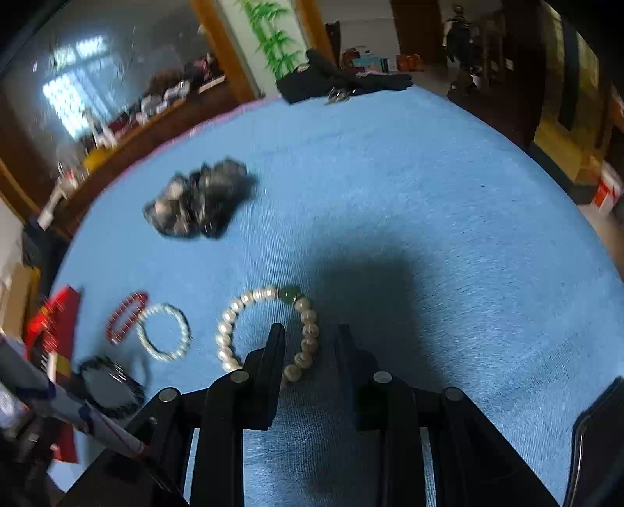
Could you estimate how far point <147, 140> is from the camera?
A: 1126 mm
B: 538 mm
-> B
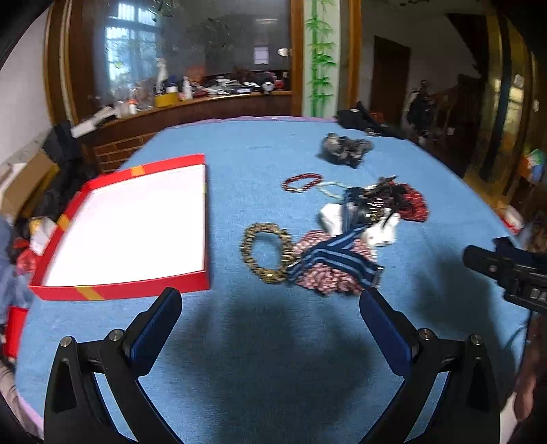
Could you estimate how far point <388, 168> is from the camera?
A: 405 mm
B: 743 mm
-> A
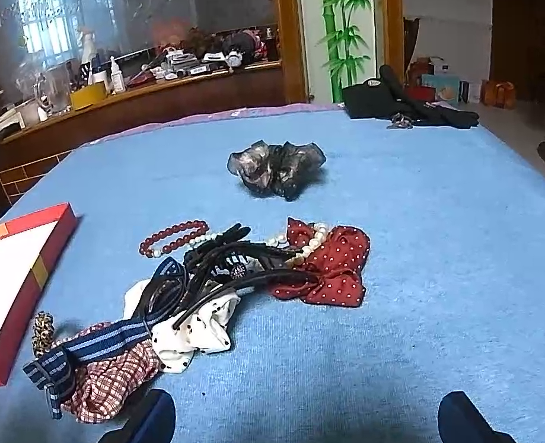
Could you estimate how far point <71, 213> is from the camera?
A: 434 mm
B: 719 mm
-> A
